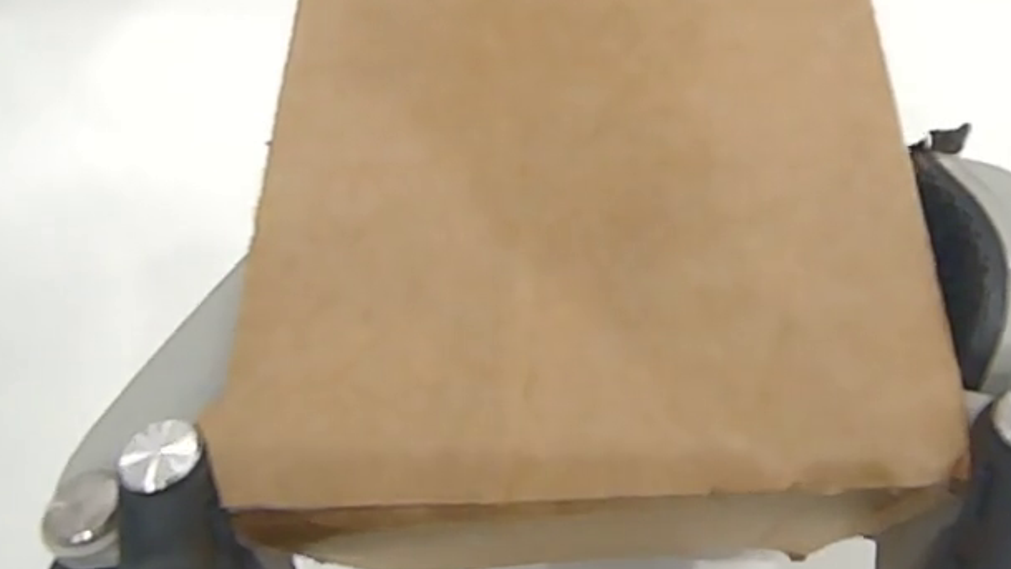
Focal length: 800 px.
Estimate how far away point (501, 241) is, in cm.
9.0
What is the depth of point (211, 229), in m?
0.20
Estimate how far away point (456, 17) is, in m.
0.10
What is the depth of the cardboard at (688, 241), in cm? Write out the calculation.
Actual size ≈ 7.6 cm
Opposite edges: (256, 236), (927, 245)
Size in pixels = √((927 - 256)² + (245 - 236)²) = 671 px
Distance from the camera = focal length · actual size / size in pixels = 800 · 7.6 / 671 = 9.1 cm
